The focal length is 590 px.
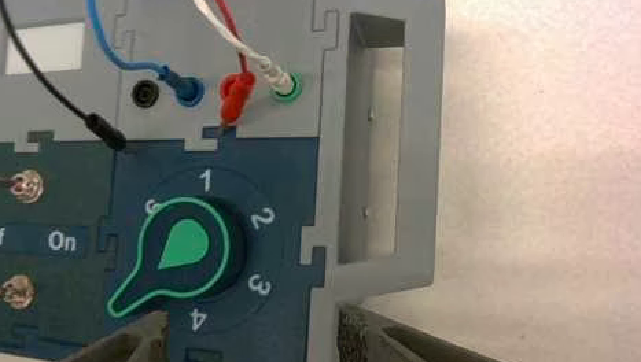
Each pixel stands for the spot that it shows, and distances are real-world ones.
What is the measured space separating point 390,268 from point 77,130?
0.162 metres

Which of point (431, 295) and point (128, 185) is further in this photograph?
point (431, 295)

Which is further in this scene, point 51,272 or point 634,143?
point 634,143

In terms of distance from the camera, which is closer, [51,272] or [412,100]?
[412,100]

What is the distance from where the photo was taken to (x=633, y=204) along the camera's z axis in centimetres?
29.6

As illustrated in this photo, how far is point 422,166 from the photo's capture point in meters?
0.234

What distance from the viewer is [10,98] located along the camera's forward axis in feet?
0.936

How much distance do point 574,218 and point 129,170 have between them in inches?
8.32

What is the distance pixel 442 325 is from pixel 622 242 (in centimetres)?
8.9

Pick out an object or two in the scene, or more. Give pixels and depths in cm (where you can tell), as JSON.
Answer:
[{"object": "knob", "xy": [190, 248], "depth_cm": 22.8}, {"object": "white lead", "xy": [199, 0]}, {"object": "box", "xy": [3, 242], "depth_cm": 27.4}]

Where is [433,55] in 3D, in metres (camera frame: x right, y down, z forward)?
(0.041, -0.048, 0.240)

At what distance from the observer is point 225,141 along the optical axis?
254 millimetres

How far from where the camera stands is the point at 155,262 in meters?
0.232

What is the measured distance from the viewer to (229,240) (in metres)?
0.226

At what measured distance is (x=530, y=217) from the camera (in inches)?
12.00

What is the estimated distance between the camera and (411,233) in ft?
0.755

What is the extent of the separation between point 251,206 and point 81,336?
0.104 metres

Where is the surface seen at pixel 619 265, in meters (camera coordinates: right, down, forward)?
(0.135, 0.040, 0.294)
